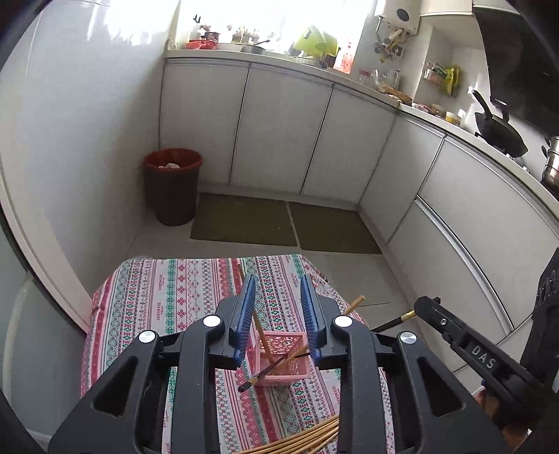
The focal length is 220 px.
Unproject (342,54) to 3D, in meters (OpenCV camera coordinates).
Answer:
(0.442, -1.236, 1.109)

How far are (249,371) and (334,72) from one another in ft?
5.418

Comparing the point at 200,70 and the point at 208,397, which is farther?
the point at 200,70

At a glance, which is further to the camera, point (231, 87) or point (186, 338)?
point (231, 87)

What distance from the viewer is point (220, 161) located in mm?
1012

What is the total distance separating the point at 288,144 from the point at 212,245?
0.598 m

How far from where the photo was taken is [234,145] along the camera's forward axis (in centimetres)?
96.9

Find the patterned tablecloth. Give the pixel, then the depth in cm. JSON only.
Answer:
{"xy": [168, 300], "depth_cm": 37.8}

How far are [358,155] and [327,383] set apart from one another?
1.080 meters

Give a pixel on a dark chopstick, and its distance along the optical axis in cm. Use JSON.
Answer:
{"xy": [268, 369], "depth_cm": 25.0}

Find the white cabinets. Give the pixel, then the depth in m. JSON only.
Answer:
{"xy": [280, 129], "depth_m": 0.947}

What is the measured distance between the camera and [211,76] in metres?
0.733

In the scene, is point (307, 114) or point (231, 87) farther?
point (307, 114)

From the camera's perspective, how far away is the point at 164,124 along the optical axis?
832 mm

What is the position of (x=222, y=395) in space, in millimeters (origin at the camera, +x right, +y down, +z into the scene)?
(-96, 276, 268)

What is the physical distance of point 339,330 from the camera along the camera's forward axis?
2.94 inches

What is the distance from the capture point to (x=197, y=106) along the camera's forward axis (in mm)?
811

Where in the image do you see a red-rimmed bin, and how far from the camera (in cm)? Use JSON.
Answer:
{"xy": [173, 185], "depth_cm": 76.9}

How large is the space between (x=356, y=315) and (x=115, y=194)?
2.670ft

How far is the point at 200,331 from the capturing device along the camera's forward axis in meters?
0.068

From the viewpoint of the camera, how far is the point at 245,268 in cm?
48.1
